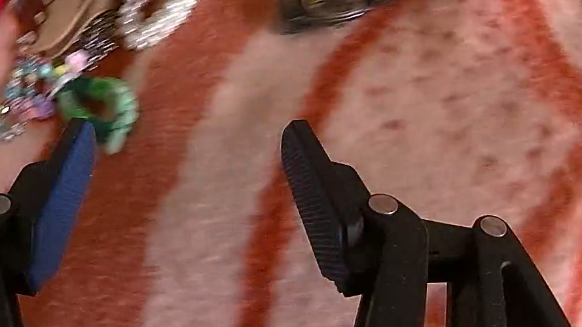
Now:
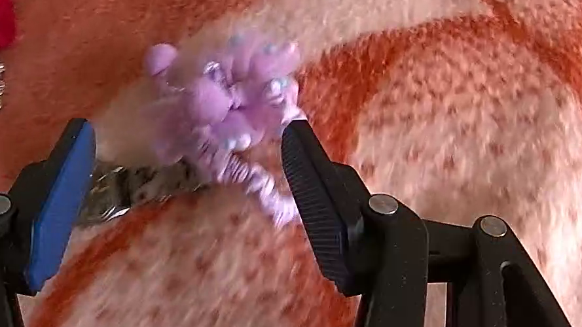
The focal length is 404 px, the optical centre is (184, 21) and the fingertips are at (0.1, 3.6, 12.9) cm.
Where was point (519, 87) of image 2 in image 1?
out of view
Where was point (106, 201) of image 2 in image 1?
[352, 1]
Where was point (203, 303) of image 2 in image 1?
[458, 63]
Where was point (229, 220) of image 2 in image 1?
[457, 1]
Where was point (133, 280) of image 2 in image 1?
[392, 59]
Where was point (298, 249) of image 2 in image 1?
[515, 14]
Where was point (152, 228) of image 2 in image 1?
[393, 19]
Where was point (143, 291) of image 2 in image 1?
[404, 66]
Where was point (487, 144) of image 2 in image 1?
out of view
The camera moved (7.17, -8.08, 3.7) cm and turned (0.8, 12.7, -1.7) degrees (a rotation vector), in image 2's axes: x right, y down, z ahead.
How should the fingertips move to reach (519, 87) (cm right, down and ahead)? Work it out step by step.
In image 1: out of view, so can't triangulate
Estimated depth ≈ 13.6 cm
Right of the camera ≈ 15.4 cm
Down from the camera ≈ 3.0 cm
From the fingertips = (right, down, depth) - fingertips = (15.4, 3.0, 13.6) - (0.1, 3.6, 12.9) = (15.3, -0.6, 0.7) cm
Between the fingers? no
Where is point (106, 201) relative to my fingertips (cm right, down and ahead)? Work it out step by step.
In image 1: (352, 1)
Lens distortion: too large to triangulate
Estimated depth ≈ 15.7 cm
Right of the camera ≈ -3.3 cm
Down from the camera ≈ 7.6 cm
From the fingertips = (right, down, depth) - fingertips = (-3.3, 7.6, 15.7) - (0.1, 3.6, 12.9) = (-3.4, 4.0, 2.8) cm
Between the fingers? no
